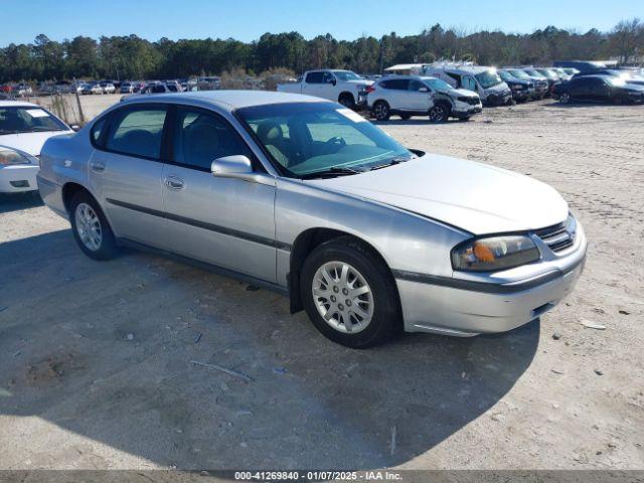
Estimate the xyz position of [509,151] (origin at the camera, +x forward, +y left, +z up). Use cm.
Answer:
(1177, -424, 204)

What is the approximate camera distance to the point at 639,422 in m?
2.81

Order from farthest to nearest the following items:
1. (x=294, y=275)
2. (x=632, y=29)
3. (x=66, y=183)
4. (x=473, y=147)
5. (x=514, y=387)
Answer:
(x=632, y=29) > (x=473, y=147) > (x=66, y=183) > (x=294, y=275) > (x=514, y=387)

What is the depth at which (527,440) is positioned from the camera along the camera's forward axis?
2697mm

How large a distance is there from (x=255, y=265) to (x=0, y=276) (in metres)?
2.85

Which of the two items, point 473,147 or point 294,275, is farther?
point 473,147

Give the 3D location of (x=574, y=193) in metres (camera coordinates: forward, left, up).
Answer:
(7.68, -3.72, 0.71)

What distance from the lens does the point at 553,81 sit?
29.2 meters

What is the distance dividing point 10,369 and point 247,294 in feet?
5.87

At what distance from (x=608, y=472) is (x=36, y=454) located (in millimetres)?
2828

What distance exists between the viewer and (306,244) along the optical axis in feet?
11.8

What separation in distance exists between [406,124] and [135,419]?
17284 millimetres

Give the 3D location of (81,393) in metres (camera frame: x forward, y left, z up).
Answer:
(3.14, 1.45, -0.92)

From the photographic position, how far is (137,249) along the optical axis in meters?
4.86

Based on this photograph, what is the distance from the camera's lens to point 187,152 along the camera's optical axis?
419 cm

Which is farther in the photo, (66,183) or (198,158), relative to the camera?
(66,183)

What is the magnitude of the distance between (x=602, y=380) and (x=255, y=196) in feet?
8.30

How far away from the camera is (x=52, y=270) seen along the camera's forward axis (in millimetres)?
5125

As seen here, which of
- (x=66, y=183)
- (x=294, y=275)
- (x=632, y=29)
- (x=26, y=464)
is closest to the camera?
(x=26, y=464)

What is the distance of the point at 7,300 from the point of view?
4.48 metres

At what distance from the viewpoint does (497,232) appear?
3.02 metres

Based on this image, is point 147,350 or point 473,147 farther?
point 473,147

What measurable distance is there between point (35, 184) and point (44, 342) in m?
4.40
